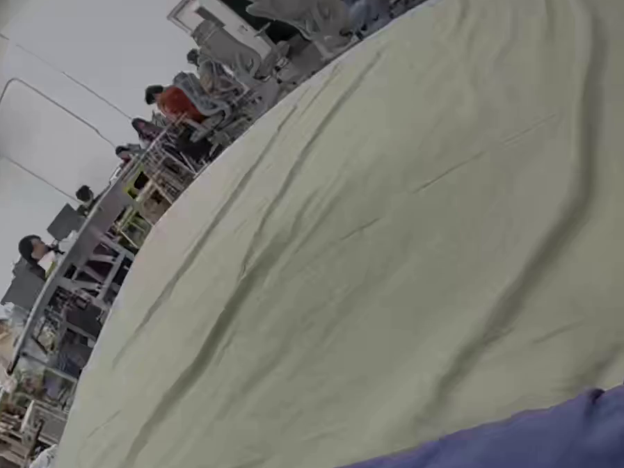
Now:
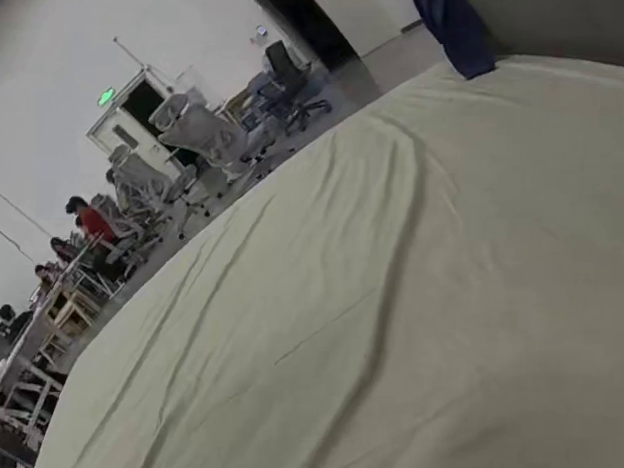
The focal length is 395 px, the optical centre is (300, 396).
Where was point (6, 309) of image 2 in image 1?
[84, 190]
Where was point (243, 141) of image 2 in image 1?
[342, 15]
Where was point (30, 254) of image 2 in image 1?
[110, 136]
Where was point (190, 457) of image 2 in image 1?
[283, 313]
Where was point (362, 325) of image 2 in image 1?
[552, 149]
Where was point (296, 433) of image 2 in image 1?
[456, 279]
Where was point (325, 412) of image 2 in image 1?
[507, 251]
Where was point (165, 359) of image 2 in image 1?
[254, 206]
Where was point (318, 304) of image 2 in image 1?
[476, 127]
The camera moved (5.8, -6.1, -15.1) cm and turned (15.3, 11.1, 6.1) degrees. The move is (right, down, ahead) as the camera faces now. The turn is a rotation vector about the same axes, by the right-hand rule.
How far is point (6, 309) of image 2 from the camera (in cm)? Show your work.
In image 1: (84, 190)
Lens distortion: too large to triangulate
Depth by eye: about 439.6 cm
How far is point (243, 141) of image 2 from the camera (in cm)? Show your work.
In image 1: (342, 15)
Lens distortion: too large to triangulate
Depth by eye: about 256.2 cm
